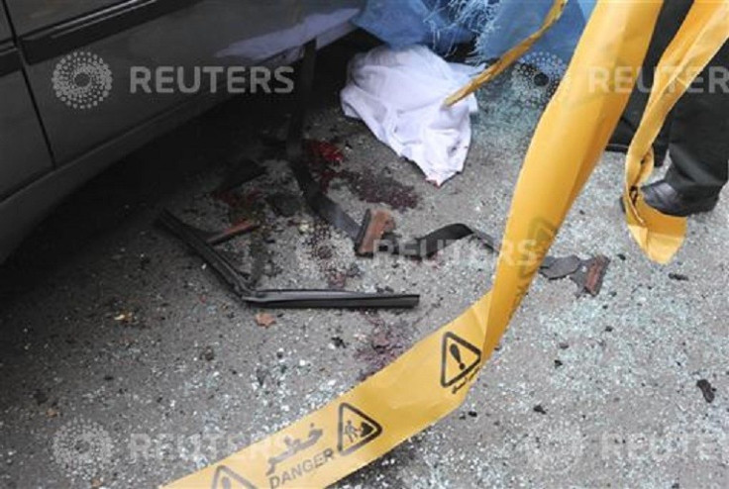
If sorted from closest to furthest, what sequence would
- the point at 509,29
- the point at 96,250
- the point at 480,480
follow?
the point at 480,480 → the point at 96,250 → the point at 509,29

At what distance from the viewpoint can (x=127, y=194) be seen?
8.18 ft

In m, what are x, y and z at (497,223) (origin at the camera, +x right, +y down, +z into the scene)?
(0.45, -0.07, 2.54)

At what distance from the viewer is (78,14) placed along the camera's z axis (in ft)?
5.63

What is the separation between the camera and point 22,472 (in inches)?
68.1

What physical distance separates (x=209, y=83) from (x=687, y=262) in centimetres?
161

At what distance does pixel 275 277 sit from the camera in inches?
89.3

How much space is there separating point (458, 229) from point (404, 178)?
1.08ft

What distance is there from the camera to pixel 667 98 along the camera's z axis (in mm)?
1491

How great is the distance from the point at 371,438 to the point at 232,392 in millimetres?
392

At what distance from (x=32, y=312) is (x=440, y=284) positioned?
1.16 meters

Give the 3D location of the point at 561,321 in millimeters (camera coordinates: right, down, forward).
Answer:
(574, 224, 2213)

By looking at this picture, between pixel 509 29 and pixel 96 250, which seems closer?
pixel 96 250

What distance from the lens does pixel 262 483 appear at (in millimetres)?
1727

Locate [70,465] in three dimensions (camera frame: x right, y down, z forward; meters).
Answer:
(-0.68, 0.51, 1.75)

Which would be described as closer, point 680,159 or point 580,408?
point 580,408

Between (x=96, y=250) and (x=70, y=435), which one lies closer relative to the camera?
(x=70, y=435)

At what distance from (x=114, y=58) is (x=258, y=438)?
38.9 inches

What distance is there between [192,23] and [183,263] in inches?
27.7

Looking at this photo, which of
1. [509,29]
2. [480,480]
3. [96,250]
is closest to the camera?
[480,480]

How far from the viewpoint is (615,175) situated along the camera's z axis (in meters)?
2.82

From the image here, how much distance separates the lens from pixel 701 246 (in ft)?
8.30

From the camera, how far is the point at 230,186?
257cm
